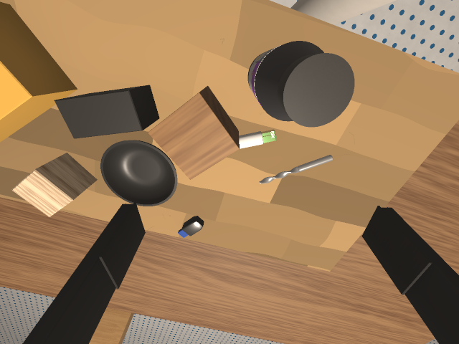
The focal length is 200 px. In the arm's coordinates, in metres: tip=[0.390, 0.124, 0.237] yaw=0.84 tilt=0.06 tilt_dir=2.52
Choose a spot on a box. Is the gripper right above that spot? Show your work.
Box: pixel (109, 112)
Spot straight below the gripper: (242, 124)
Error right in the image ≈ -0.123 m
Error up in the image ≈ 0.023 m
Image right, in the arm's axes = (cos(yaw), sin(yaw)) = (cos(0.84), sin(0.84)) = (0.667, 0.745)
Image up, in the arm's axes = (-sin(yaw), cos(yaw)) = (-0.745, 0.667)
Move = error right * image right + error up * image up = -0.123 * (0.667, 0.745) + 0.023 * (-0.745, 0.667) = (-0.099, -0.076) m
Goal = tip + move = (0.390, 0.124) + (-0.099, -0.076) = (0.291, 0.048) m
Length of the move = sqrt((-0.099)^2 + (-0.076)^2) = 0.125 m
Lined up (within 0.02 m)? 0.125 >= 0.02, so no
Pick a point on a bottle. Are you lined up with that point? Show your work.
Bottle: pixel (302, 83)
Spot straight below the gripper: (242, 124)
Error right in the image ≈ 0.019 m
Error up in the image ≈ 0.055 m
Image right, in the arm's axes = (cos(yaw), sin(yaw)) = (cos(0.84), sin(0.84)) = (0.667, 0.745)
Image up, in the arm's axes = (-sin(yaw), cos(yaw)) = (-0.745, 0.667)
Move = error right * image right + error up * image up = 0.019 * (0.667, 0.745) + 0.055 * (-0.745, 0.667) = (-0.028, 0.051) m
Goal = tip + move = (0.390, 0.124) + (-0.028, 0.051) = (0.362, 0.175) m
Length of the move = sqrt((-0.028)^2 + 0.051^2) = 0.058 m
Lined up (within 0.02 m)? 0.058 >= 0.02, so no
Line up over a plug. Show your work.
Plug: pixel (257, 138)
Spot straight below the gripper: (242, 124)
Error right in the image ≈ 0.016 m
Error up in the image ≈ -0.012 m
Image right, in the arm's axes = (cos(yaw), sin(yaw)) = (cos(0.84), sin(0.84)) = (0.667, 0.745)
Image up, in the arm's axes = (-sin(yaw), cos(yaw)) = (-0.745, 0.667)
Move = error right * image right + error up * image up = 0.016 * (0.667, 0.745) + (-0.012) * (-0.745, 0.667) = (0.020, 0.004) m
Goal = tip + move = (0.390, 0.124) + (0.020, 0.004) = (0.410, 0.128) m
Length of the move = sqrt(0.020^2 + 0.004^2) = 0.02040 m
Already lined up (within 0.02 m)? 0.02040 >= 0.02, so no
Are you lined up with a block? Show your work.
Block: pixel (197, 134)
Spot straight below the gripper: (242, 124)
Error right in the image ≈ -0.042 m
Error up in the image ≈ 0.007 m (measured in the arm's xy plane; from this camera angle, the point appears below the landing spot)
Image right, in the arm's axes = (cos(yaw), sin(yaw)) = (cos(0.84), sin(0.84)) = (0.667, 0.745)
Image up, in the arm's axes = (-sin(yaw), cos(yaw)) = (-0.745, 0.667)
Move = error right * image right + error up * image up = -0.042 * (0.667, 0.745) + 0.007 * (-0.745, 0.667) = (-0.033, -0.027) m
Goal = tip + move = (0.390, 0.124) + (-0.033, -0.027) = (0.357, 0.097) m
Length of the move = sqrt((-0.033)^2 + (-0.027)^2) = 0.043 m
Lined up (within 0.02 m)? 0.043 >= 0.02, so no
